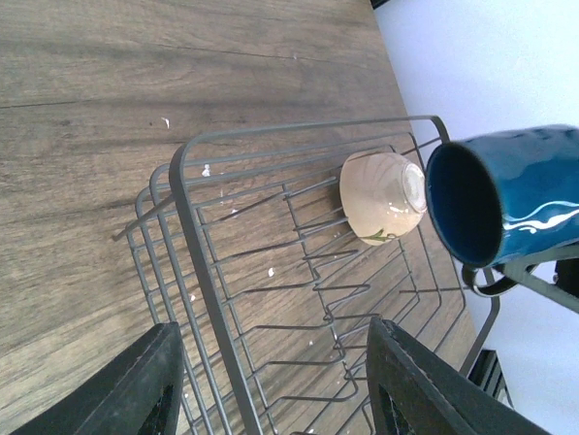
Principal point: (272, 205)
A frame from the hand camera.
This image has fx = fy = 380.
Using camera axes x right, y down, z forward, what displacement in centimetres would take the gripper's fingertips to the mug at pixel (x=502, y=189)?

(13.7, -4.4, 13.0)

